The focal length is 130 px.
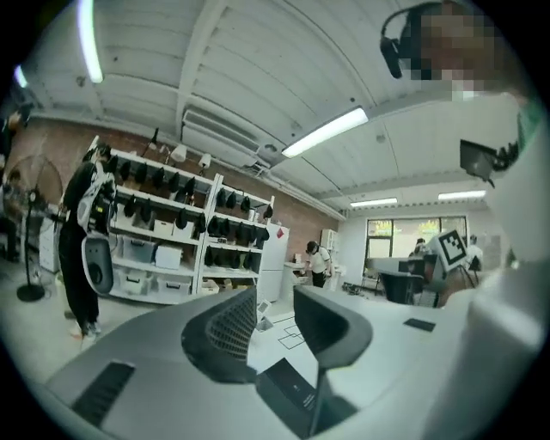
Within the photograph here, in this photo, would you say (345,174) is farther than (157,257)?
Yes

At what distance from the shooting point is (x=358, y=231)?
430.5 centimetres

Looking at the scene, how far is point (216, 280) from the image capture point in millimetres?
2084

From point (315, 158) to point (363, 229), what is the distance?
341.5cm

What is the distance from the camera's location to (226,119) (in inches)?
68.53

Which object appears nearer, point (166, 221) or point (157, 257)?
point (157, 257)

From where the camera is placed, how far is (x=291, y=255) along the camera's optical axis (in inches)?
140.55

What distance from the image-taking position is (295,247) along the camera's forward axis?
11.972ft

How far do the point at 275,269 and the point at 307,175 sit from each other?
7.650ft

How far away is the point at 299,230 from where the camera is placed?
3.76 metres

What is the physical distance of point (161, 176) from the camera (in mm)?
1316

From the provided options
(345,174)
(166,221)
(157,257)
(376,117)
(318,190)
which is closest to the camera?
(376,117)

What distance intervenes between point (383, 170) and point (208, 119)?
10.874ft

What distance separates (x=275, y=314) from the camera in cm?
202.4

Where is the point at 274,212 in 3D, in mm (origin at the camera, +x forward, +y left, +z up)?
(3241, -24, 195)

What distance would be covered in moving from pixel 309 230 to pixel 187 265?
3420mm

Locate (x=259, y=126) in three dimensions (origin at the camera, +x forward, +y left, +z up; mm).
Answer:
(1866, 240, 1555)

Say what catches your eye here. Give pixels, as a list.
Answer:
- phone (288, 391)
